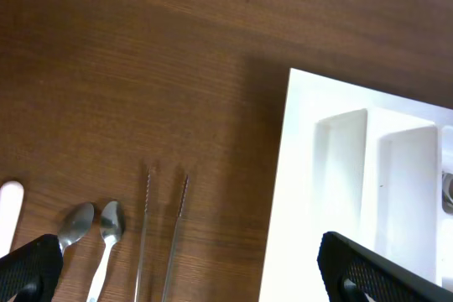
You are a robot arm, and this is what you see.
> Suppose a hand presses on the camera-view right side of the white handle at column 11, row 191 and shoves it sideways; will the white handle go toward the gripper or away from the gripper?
Away from the gripper
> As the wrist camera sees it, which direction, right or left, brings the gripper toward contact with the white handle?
Left
